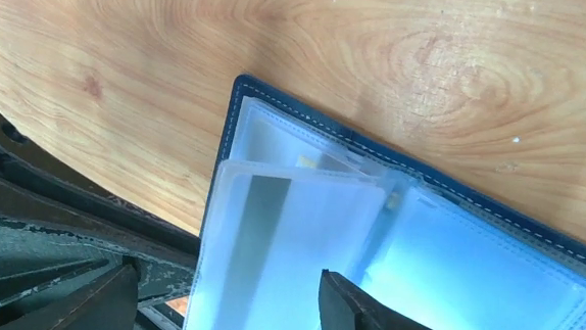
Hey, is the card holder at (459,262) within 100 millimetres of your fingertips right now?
yes
